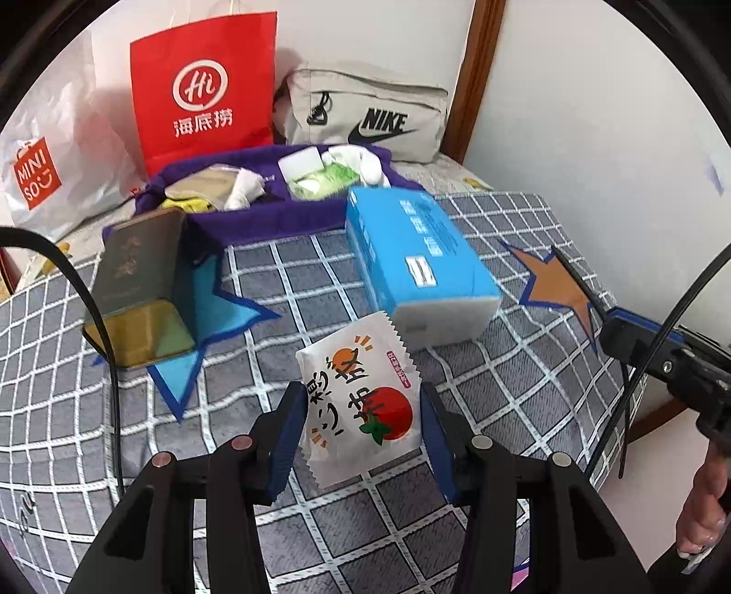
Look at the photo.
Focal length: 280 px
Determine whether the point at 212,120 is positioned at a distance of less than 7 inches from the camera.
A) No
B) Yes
A) No
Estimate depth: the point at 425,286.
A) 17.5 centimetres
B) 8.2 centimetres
A) 17.5 centimetres
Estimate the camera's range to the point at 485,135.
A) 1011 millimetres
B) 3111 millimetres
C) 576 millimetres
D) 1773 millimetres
C) 576 millimetres
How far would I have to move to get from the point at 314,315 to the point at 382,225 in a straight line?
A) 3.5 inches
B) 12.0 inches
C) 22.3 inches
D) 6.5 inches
A) 3.5 inches
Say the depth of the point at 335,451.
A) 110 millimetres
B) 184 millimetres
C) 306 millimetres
A) 110 millimetres
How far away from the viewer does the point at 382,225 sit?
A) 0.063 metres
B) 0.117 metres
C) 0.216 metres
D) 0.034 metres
C) 0.216 metres
